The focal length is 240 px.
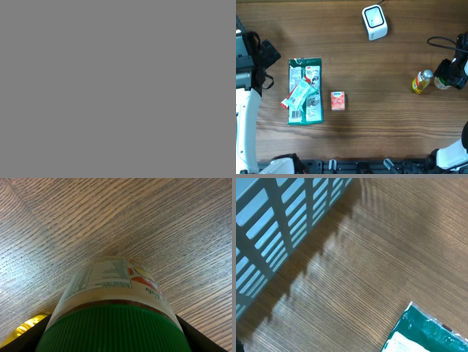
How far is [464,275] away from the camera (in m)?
0.349

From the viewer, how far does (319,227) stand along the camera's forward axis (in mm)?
359

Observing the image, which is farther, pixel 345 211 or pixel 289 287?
pixel 345 211

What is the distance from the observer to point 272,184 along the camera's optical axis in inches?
6.27

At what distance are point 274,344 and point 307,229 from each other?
14.8 centimetres

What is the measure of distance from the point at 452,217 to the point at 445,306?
145mm

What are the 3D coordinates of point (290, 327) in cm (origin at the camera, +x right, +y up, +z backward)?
(-7.7, -7.9, -31.5)

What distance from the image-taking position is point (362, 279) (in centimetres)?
33.9

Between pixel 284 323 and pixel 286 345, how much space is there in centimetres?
2.7

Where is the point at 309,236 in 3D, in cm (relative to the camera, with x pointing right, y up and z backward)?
(-6.0, 4.0, -35.4)

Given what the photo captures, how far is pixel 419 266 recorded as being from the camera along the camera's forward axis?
0.349 m

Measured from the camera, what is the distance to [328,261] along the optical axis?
1.128 ft

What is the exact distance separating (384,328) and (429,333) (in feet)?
0.193

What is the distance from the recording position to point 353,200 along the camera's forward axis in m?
0.376

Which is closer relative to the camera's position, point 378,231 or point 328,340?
point 328,340

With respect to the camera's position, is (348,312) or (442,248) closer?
(348,312)

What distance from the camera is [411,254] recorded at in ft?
1.162

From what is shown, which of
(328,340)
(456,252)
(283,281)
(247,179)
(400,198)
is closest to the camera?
(247,179)

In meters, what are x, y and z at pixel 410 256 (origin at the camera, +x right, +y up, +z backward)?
(0.087, 0.013, -0.353)

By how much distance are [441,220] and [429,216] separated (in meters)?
0.020

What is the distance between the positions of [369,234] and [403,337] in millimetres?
155

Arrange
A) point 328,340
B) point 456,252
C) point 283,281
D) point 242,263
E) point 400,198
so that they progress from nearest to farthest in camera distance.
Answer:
point 242,263
point 328,340
point 283,281
point 456,252
point 400,198

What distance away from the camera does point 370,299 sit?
13.02 inches
